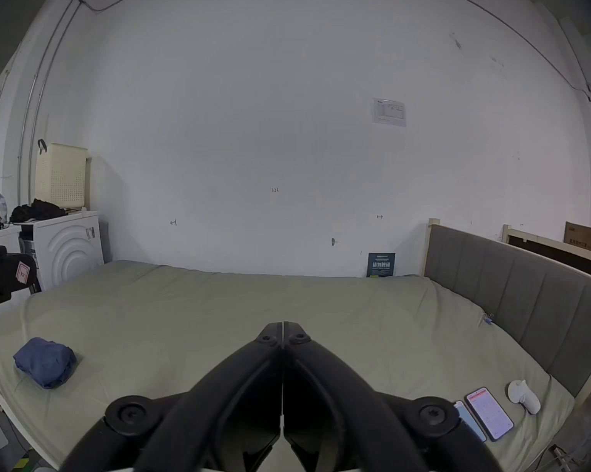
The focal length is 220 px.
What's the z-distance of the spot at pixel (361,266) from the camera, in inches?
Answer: Roughly 50.6 inches
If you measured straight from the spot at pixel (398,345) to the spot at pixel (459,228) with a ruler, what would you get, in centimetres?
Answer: Roughly 111.5 centimetres
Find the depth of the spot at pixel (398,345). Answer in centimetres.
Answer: Roughly 58.3 centimetres
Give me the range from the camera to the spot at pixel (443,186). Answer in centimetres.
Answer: Roughly 119.5 centimetres
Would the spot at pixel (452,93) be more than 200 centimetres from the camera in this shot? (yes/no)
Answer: No
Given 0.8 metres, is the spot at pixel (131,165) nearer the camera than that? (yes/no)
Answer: No
